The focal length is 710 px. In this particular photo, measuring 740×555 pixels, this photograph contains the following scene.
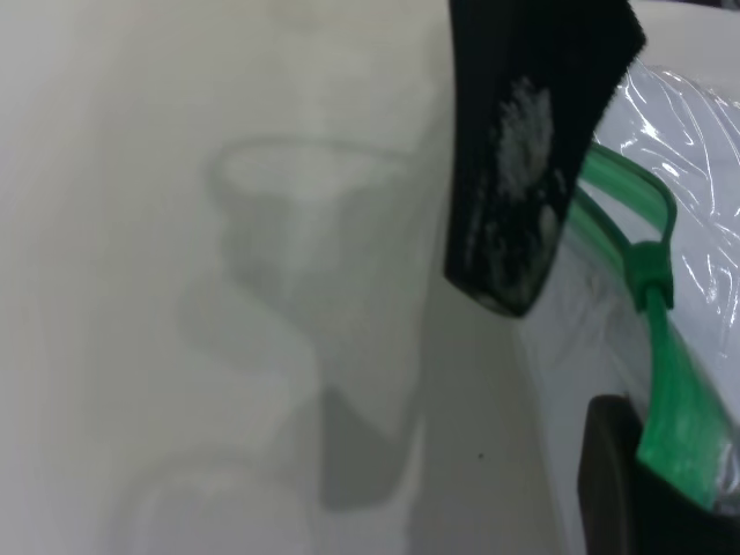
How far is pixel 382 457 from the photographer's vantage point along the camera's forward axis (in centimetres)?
21.8

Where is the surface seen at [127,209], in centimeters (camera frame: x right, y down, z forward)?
(-9.0, -2.7, 25.7)

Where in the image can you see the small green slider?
[651, 271]

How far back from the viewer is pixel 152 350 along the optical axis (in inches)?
8.94

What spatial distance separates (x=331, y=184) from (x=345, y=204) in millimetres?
11

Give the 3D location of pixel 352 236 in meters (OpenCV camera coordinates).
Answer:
(-0.010, -0.019, 0.265)

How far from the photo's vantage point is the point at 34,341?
22.3cm

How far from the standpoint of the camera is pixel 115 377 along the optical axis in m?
0.22

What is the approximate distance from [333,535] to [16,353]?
112 millimetres

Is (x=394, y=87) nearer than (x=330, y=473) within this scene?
No

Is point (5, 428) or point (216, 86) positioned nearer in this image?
point (5, 428)

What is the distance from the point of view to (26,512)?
7.63 inches

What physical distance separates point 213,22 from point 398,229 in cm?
13.6

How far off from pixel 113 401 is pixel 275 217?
0.290 ft

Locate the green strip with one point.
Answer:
(676, 393)

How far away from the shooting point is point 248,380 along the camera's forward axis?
22.6 centimetres

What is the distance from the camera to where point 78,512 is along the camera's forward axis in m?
0.20

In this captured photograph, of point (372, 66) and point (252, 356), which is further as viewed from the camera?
point (372, 66)

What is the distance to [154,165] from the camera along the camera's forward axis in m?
0.27
